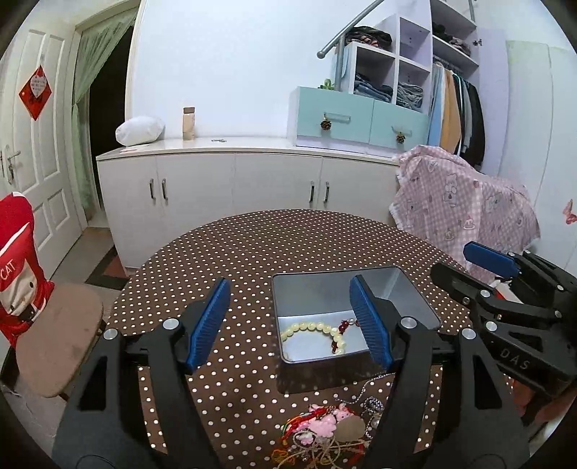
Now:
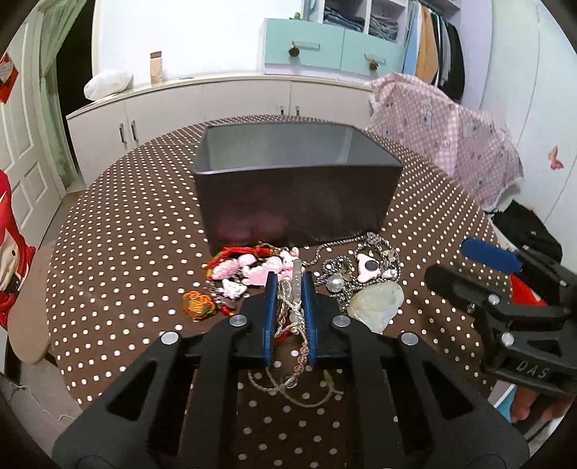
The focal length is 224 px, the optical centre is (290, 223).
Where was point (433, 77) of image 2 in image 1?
[456, 145]
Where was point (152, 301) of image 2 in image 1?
[230, 428]
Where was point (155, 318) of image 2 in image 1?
[235, 441]
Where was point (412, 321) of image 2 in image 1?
[426, 431]
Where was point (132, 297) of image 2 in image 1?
[209, 422]
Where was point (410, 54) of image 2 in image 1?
[435, 122]
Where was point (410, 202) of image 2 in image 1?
hidden
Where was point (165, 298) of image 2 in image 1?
[242, 426]
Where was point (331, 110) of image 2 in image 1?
[359, 186]
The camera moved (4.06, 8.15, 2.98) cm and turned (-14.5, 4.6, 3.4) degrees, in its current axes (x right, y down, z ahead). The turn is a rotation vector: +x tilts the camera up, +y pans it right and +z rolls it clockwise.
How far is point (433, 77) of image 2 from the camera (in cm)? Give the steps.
Same point in image 1: (456, 145)
Lens distortion: too large to triangulate
Estimated depth ≈ 84.4 cm
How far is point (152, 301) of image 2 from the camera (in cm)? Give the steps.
Same point in image 1: (230, 428)
Lens distortion: too large to triangulate
Estimated depth ≈ 11.8 cm
